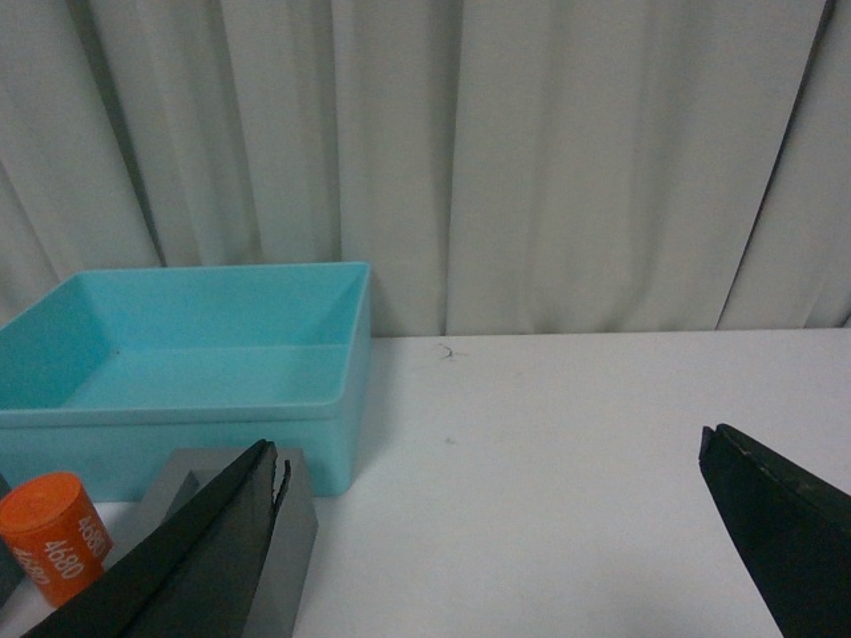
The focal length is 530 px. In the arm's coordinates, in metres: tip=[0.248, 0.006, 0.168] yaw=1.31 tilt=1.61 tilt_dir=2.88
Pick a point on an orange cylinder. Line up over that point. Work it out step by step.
Orange cylinder: pixel (53, 538)
Where the gripper would land: below the picture
Gap right in the picture ≈ -0.237 m
Gap up in the picture ≈ 0.141 m
Picture right, in the arm's axes = (cos(yaw), sin(yaw)) = (cos(1.31), sin(1.31)) = (0.258, 0.966)
Picture up, in the arm's axes = (-sin(yaw), cos(yaw)) = (-0.966, 0.258)
Move = gap right · picture right + gap up · picture up = -0.237 · (0.258, 0.966) + 0.141 · (-0.966, 0.258) = (-0.197, -0.193) m
Target = tip + move = (0.248, 0.006) + (-0.197, -0.193) = (0.051, -0.187) m
Length of the move = √((-0.197)² + (-0.193)²) = 0.276 m
Lined up before the move (within 0.02 m)? 0.276 ≥ 0.02, so no
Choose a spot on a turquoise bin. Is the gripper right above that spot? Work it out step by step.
Turquoise bin: pixel (188, 425)
Where the gripper would land: below the picture
Gap right in the picture ≈ -0.180 m
Gap up in the picture ≈ 0.216 m
Picture right, in the arm's axes = (cos(yaw), sin(yaw)) = (cos(1.31), sin(1.31)) = (0.258, 0.966)
Picture up, in the arm's axes = (-sin(yaw), cos(yaw)) = (-0.966, 0.258)
Move = gap right · picture right + gap up · picture up = -0.180 · (0.258, 0.966) + 0.216 · (-0.966, 0.258) = (-0.255, -0.118) m
Target = tip + move = (0.248, 0.006) + (-0.255, -0.118) = (-0.007, -0.112) m
Length of the move = √((-0.255)² + (-0.118)²) = 0.281 m
Lined up (within 0.02 m)? 0.281 ≥ 0.02, so no
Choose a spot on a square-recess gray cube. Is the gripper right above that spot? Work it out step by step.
Square-recess gray cube: pixel (301, 525)
Where the gripper would land: below the picture
Gap right in the picture ≈ -0.098 m
Gap up in the picture ≈ 0.172 m
Picture right, in the arm's axes = (cos(yaw), sin(yaw)) = (cos(1.31), sin(1.31)) = (0.258, 0.966)
Picture up, in the arm's axes = (-sin(yaw), cos(yaw)) = (-0.966, 0.258)
Move = gap right · picture right + gap up · picture up = -0.098 · (0.258, 0.966) + 0.172 · (-0.966, 0.258) = (-0.191, -0.050) m
Target = tip + move = (0.248, 0.006) + (-0.191, -0.050) = (0.057, -0.044) m
Length of the move = √((-0.191)² + (-0.050)²) = 0.197 m
Lined up (within 0.02 m)? 0.197 ≥ 0.02, so no
